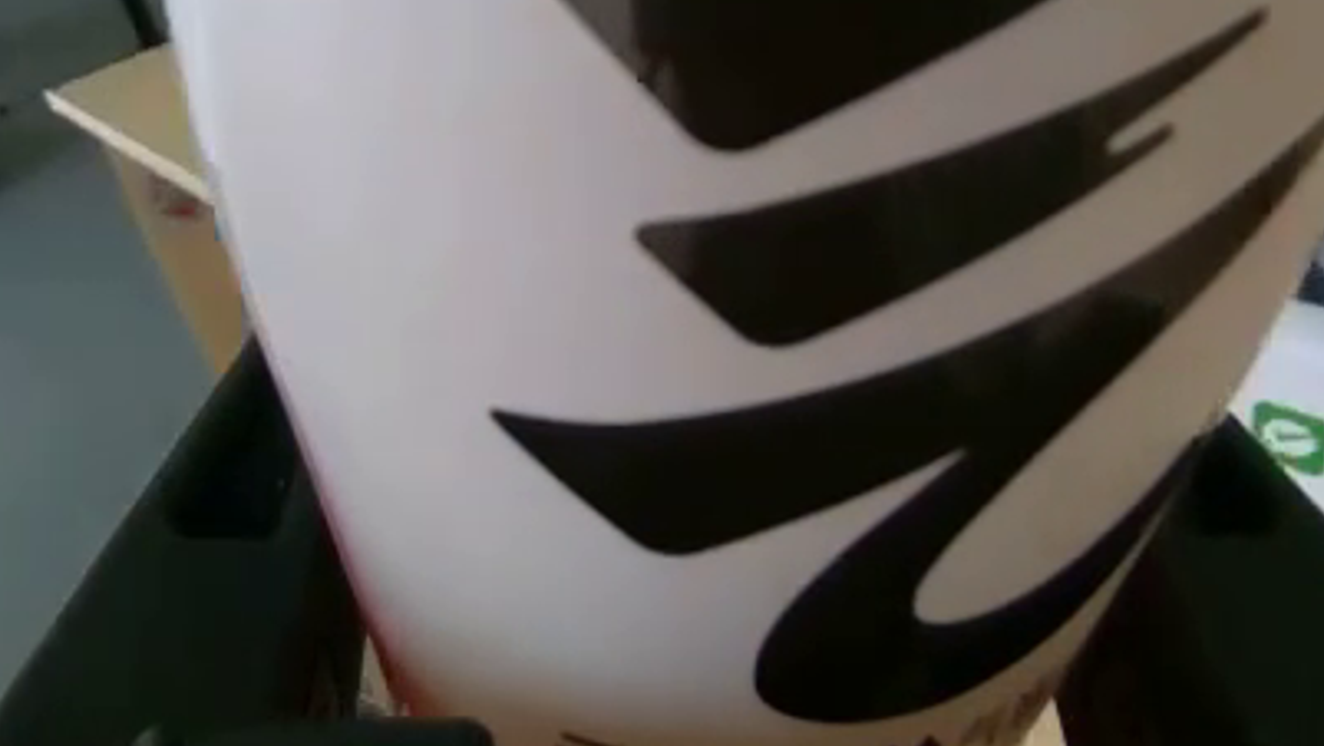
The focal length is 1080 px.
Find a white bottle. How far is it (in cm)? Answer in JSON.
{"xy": [790, 8], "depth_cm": 4.6}
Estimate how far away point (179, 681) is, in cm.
6.9
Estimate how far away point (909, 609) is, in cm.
6.6
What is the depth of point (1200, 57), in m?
0.049
